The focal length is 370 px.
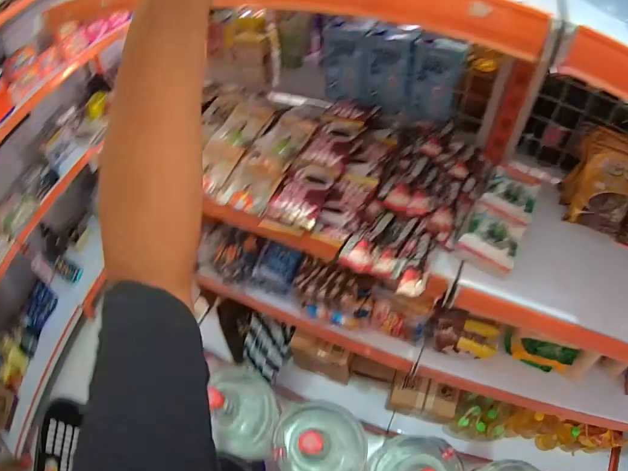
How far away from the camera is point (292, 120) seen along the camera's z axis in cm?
70.6

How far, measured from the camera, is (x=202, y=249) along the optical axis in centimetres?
96.1

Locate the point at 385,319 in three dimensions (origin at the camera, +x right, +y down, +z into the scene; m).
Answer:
(0.165, 0.196, 0.836)

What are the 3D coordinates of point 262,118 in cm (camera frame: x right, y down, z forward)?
(-10.7, -22.5, 69.0)

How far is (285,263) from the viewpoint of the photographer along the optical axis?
0.91 metres

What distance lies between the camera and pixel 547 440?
872mm

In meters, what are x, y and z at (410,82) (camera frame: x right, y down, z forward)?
(0.176, -0.307, 0.672)

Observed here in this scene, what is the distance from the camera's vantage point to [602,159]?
1.567ft

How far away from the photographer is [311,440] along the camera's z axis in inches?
30.30

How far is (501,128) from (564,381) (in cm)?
66.0

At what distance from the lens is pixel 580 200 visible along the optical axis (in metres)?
0.54

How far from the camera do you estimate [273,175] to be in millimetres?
627

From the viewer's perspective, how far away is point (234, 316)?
1203 millimetres
